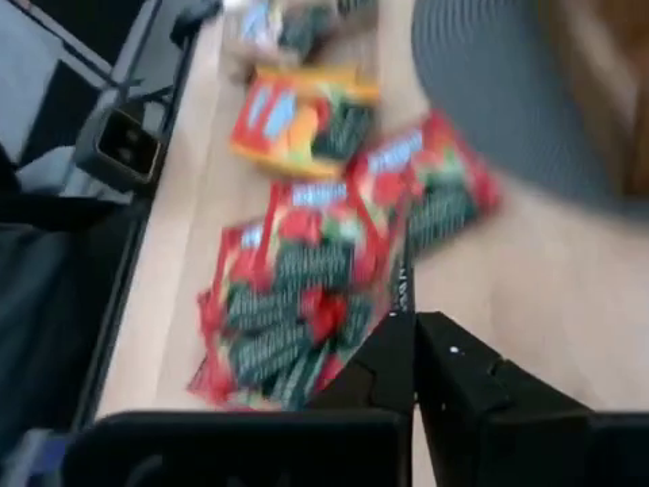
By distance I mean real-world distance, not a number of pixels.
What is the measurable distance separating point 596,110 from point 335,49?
0.20 m

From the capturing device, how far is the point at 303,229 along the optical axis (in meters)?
0.24

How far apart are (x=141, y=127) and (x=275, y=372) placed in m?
0.24

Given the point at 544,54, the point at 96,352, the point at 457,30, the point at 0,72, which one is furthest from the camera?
the point at 0,72

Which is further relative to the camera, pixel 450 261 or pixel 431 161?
pixel 431 161

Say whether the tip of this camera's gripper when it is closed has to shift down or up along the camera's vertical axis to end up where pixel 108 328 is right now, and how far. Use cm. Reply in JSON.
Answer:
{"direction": "down", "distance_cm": 3.6}

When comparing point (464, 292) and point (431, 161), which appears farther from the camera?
point (431, 161)

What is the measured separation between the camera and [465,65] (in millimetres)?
249

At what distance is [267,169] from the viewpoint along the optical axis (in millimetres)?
294

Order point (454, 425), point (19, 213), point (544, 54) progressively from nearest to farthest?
point (454, 425) < point (544, 54) < point (19, 213)

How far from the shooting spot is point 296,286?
221 millimetres

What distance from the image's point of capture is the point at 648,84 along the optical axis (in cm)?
13.4

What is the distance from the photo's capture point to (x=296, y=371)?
20.1cm

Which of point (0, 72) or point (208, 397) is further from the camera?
point (0, 72)

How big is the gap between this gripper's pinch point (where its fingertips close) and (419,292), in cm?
9.7

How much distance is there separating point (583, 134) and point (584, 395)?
4.63 inches

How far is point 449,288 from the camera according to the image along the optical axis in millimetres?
195

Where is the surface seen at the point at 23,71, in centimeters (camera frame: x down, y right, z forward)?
(-78.9, -136.7, 216.6)

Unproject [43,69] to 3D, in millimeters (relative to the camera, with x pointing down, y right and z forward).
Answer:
(-840, -1347, 2279)

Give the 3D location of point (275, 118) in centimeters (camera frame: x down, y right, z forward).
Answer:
(-8.0, -3.1, 28.8)

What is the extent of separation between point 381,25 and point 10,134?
2.19 meters

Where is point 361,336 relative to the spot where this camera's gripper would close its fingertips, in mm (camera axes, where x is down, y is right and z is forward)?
(23, -5, 93)

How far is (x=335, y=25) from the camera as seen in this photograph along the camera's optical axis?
0.32m

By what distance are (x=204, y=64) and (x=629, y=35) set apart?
13.05 inches

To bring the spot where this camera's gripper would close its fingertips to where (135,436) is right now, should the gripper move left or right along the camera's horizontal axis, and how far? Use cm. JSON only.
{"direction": "left", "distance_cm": 3.8}

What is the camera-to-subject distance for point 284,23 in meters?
0.34

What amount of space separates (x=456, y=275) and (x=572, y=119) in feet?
0.31
